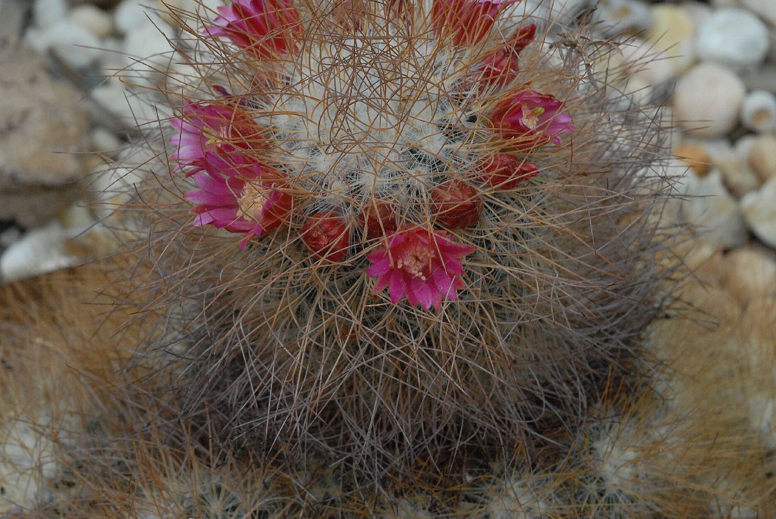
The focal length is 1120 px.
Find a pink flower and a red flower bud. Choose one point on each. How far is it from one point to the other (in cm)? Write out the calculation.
Pink flower: pixel (419, 267), depth ≈ 20.3 cm
Red flower bud: pixel (506, 59), depth ≈ 21.9 cm
Gap in the image plane ≈ 4.4 cm
Depth gap = 21.9 - 20.3 = 1.6 cm
Total distance = √(gap in the image plane² + depth gap²) = √(4.4² + 1.6²) = 4.7 cm
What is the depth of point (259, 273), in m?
0.217
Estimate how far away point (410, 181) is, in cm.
20.7
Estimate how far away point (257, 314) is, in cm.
22.1
